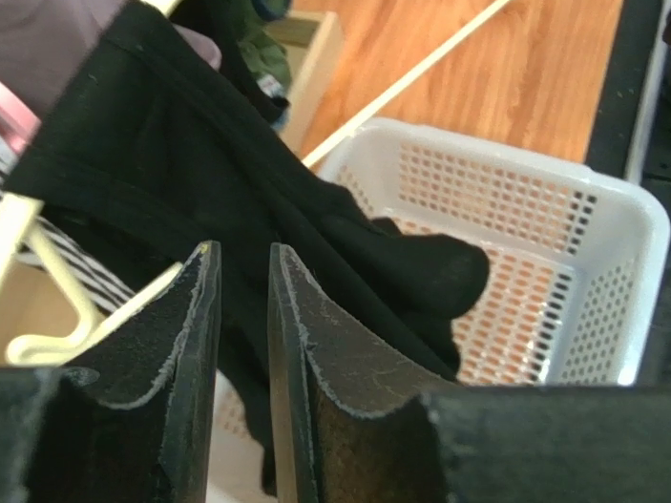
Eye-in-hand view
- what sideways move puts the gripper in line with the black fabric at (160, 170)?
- 0.029 meters left
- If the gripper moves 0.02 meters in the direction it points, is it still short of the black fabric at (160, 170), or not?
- Yes
